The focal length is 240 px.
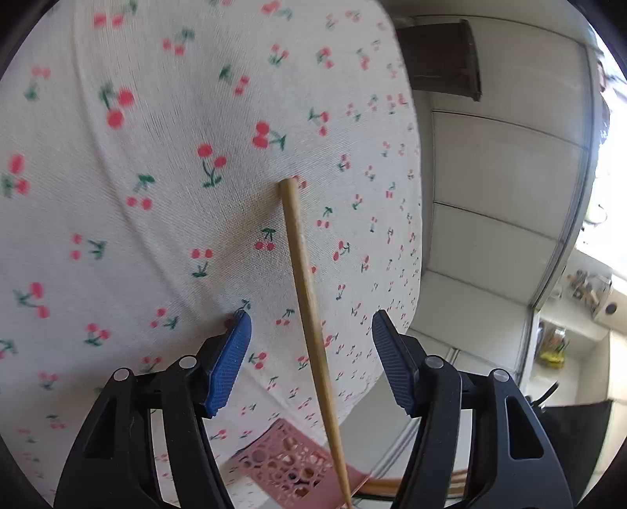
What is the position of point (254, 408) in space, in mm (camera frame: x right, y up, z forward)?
(-47, -122, 162)

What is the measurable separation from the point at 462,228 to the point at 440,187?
20.8 centimetres

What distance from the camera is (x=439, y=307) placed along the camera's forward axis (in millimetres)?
1005

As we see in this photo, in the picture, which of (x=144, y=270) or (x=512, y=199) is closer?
(x=144, y=270)

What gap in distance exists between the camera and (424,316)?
99.2 cm

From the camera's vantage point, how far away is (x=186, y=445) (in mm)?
40

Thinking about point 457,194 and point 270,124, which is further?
point 457,194

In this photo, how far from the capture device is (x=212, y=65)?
0.232 feet

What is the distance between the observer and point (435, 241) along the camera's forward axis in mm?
1085

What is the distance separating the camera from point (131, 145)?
0.203 ft

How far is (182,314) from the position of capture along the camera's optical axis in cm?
10.0

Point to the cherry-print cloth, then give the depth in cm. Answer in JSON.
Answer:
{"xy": [157, 176], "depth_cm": 7.4}

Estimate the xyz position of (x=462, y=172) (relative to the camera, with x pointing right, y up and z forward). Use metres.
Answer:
(0.589, 0.330, 0.787)

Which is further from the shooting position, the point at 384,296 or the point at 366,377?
the point at 366,377

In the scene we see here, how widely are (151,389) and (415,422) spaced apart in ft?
2.969

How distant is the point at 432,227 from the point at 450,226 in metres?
0.100

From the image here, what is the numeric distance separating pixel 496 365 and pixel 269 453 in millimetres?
994

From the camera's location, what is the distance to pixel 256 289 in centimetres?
12.9
